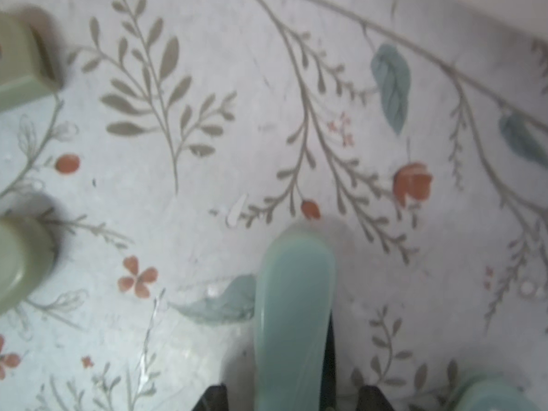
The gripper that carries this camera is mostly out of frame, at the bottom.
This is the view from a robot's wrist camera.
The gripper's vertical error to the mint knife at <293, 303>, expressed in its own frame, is 31 millimeters up.
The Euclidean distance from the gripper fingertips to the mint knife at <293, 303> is 32 millimeters.
